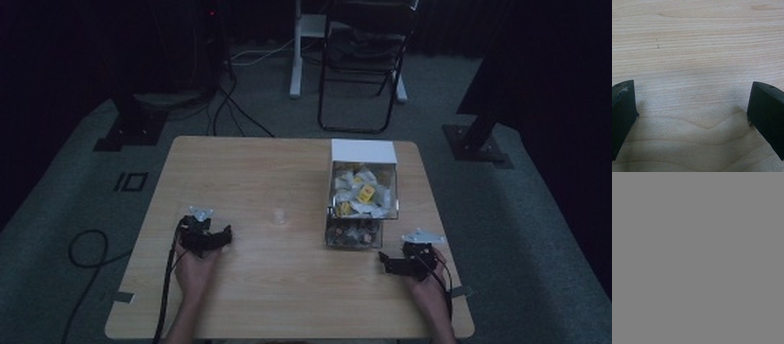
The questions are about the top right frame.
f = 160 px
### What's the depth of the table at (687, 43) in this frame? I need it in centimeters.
Approximately 13.3 cm.

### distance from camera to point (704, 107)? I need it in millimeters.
Depth: 109 mm.

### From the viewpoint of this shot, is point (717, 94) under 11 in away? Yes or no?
yes

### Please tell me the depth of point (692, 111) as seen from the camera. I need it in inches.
It's 4.2 in away.

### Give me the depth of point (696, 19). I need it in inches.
Point (696, 19) sits about 5.8 in away.

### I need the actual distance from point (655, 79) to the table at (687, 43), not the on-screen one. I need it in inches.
Looks like 1.7 in.

